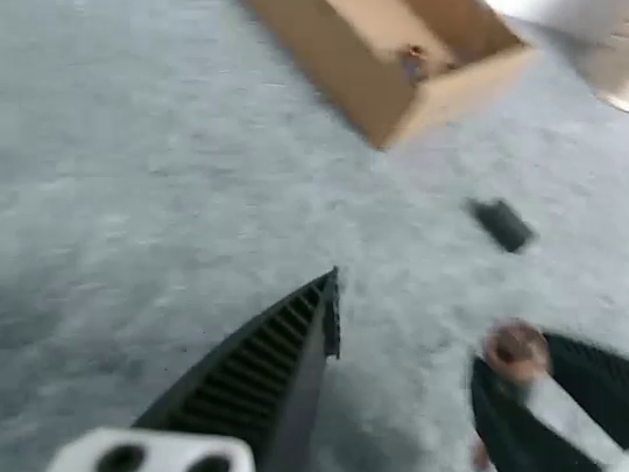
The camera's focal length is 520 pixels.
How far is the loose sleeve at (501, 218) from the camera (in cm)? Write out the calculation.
Real size: about 2.1 cm
Edge pixels: (487, 232), (513, 208)
Size in pixels = sqrt((513 - 487)^2 + (232 - 208)^2) = 35 px
Distance from the camera = focal length * real size / size in pixels = 520 * 2.1 / 35 = 31.2 cm
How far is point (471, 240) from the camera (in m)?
0.315
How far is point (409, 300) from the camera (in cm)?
26.7
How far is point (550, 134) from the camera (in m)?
0.437
